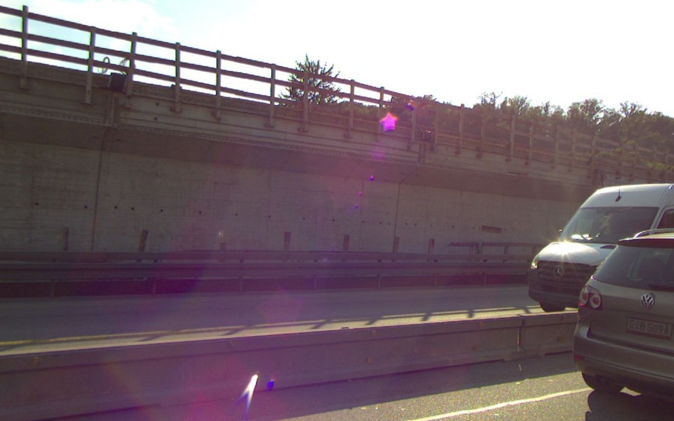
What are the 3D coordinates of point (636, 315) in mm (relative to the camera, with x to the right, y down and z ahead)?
(2081, 702, 3716)

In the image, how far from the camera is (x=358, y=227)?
18852 millimetres

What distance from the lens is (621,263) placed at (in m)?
3.96

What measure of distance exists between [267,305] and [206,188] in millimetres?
6874

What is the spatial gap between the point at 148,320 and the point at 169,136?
7622 millimetres

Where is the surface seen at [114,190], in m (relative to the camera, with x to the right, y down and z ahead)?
(-6.02, -0.51, 14.67)

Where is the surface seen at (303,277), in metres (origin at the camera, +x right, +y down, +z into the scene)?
(-0.91, 1.74, 14.49)

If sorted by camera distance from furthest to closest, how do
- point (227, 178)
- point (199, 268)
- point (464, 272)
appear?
point (464, 272), point (227, 178), point (199, 268)

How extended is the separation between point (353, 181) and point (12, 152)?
10.1 metres

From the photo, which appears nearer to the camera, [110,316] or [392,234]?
[110,316]

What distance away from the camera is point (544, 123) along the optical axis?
22.2m

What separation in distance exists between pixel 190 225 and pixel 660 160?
23.4m

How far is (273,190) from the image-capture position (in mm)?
17118

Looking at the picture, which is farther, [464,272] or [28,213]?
[464,272]

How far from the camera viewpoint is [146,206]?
1510 cm

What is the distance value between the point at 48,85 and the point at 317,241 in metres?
8.85

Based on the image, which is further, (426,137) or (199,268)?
(426,137)

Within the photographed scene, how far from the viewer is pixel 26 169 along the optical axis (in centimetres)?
1360

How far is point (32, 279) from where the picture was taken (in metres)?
11.4

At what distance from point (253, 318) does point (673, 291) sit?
20.1 feet

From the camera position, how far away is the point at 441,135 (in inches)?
763

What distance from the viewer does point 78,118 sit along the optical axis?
1329cm

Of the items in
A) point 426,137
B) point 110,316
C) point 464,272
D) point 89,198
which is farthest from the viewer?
point 426,137
